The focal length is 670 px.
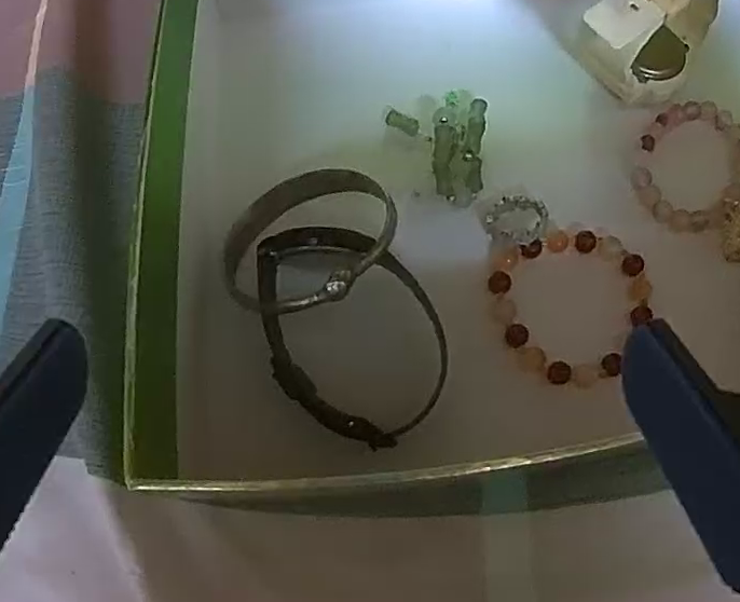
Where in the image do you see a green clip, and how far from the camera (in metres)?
(450, 142), 0.230 metres

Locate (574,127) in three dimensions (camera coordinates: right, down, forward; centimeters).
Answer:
(8.1, -6.5, 24.5)

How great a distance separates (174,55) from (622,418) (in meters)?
0.187

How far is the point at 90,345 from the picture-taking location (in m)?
0.215

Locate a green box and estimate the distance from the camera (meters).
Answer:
[153, 207], 0.170 meters

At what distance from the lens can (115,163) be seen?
24.7 cm

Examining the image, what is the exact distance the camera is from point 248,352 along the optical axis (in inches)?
8.70

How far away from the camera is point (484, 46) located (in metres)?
0.259

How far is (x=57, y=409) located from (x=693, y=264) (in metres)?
0.212

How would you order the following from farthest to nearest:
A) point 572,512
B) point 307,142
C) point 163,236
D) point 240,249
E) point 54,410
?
point 307,142
point 240,249
point 572,512
point 163,236
point 54,410

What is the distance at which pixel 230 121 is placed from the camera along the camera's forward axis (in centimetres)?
25.1

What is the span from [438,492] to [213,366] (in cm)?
8.3

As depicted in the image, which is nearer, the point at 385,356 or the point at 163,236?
the point at 163,236

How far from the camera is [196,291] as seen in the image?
0.210 metres

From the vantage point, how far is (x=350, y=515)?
20.3cm

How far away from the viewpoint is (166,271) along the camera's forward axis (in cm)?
17.9

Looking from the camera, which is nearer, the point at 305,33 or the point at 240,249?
the point at 240,249

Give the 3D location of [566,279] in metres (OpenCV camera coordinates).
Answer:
(0.068, -0.005, 0.226)

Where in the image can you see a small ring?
(515,215)

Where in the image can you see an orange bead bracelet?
(569,304)

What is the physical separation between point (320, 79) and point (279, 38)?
0.096 ft

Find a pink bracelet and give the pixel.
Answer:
[693,169]
